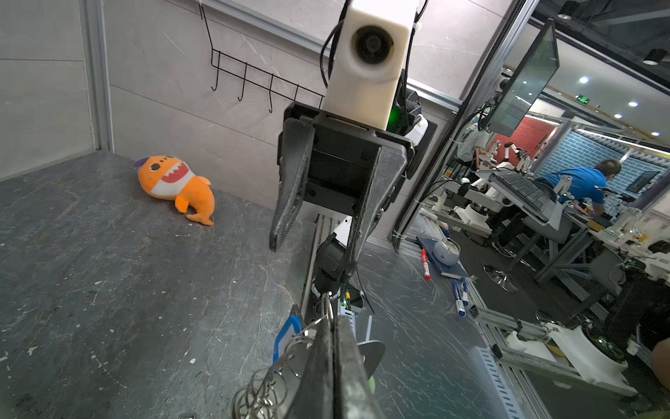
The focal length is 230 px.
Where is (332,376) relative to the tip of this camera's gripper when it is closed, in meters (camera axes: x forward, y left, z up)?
(-0.025, 0.000, 0.002)

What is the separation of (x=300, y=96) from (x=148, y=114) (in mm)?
486

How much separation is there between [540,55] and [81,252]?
1008mm

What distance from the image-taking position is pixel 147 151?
0.782 metres

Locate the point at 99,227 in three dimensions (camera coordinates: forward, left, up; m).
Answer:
(0.507, 0.510, -0.059)

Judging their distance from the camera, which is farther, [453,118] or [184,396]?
[453,118]

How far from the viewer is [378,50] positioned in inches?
5.14

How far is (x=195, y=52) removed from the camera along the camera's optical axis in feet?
2.140

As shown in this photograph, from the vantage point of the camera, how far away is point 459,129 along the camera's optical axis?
26.54 inches

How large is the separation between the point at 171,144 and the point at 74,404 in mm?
661

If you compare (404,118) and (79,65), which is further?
(79,65)

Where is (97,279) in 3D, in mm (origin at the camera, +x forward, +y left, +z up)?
(424, 429, -137)

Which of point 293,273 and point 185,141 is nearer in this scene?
point 293,273

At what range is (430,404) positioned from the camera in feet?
1.465

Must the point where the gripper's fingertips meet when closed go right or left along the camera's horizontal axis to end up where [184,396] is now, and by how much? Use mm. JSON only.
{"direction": "left", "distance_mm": 216}

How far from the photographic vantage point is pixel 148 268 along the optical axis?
47.3 cm

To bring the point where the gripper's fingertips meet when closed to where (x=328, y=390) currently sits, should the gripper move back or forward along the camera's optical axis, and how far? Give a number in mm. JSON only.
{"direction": "back", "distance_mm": 31}

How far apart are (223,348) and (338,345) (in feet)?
1.397

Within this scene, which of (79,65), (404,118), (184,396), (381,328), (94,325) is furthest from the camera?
(79,65)

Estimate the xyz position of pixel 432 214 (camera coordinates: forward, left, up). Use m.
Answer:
(1.176, -0.492, -0.076)

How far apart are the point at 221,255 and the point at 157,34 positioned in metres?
0.591

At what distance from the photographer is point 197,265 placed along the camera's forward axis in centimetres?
51.5

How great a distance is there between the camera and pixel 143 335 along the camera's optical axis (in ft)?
1.245

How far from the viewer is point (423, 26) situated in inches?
23.74

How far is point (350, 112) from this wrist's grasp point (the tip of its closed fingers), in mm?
132

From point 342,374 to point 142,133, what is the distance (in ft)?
3.160

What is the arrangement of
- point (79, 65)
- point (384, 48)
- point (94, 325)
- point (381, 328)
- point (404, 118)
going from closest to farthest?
point (384, 48) < point (404, 118) < point (94, 325) < point (381, 328) < point (79, 65)
